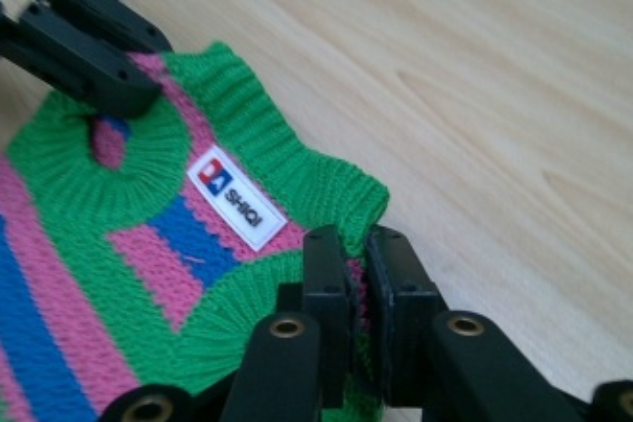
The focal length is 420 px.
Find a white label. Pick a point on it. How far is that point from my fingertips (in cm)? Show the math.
Where the fingertips would meet: at (350, 254), depth: about 11.2 cm
White label: at (238, 200), depth: about 12.7 cm
Ahead = object depth - fingertip depth = 12.7 - 11.2 = 1.5 cm
Right of the fingertips: about -3.3 cm
Down from the fingertips: about -1.5 cm
Distance = sqrt(ahead^2 + right^2 + down^2) = sqrt(1.5^2 + (-3.3)^2 + (-1.5)^2) = 3.9 cm
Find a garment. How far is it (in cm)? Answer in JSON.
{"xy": [93, 288], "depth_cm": 11.6}
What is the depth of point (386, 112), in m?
0.167
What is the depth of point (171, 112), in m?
0.144
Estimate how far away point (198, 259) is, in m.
0.118
